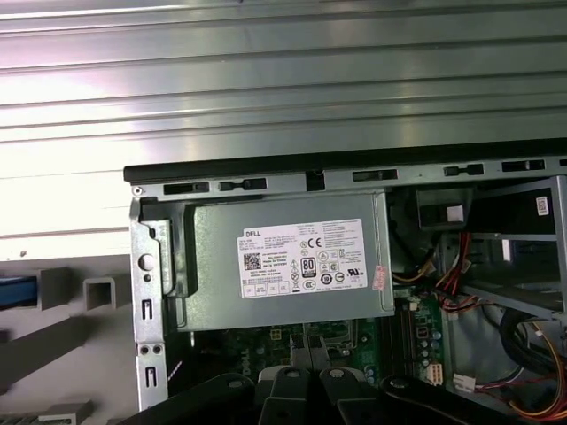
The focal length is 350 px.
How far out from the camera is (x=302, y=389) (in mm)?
99

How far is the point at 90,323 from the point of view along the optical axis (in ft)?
1.18

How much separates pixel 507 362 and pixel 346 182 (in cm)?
30.9

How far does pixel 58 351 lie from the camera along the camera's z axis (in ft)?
1.05

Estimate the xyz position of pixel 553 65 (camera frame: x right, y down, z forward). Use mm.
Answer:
(304, -171, 391)

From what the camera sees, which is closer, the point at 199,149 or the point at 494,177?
the point at 494,177

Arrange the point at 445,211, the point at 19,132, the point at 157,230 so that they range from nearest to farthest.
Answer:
the point at 157,230, the point at 445,211, the point at 19,132

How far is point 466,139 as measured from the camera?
0.38 m

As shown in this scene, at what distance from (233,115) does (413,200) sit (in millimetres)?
229

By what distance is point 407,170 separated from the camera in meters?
0.21

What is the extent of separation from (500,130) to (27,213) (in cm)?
52.3

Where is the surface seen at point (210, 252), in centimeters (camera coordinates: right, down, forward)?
(-4.5, 2.2, 21.4)

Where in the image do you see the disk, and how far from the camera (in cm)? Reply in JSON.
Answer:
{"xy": [18, 290], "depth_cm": 30.4}

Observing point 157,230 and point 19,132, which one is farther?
point 19,132

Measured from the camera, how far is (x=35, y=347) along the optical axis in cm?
28.8

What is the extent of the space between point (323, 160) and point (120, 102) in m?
0.28

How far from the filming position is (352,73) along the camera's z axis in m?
0.38

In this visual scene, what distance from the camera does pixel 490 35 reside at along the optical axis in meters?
0.39
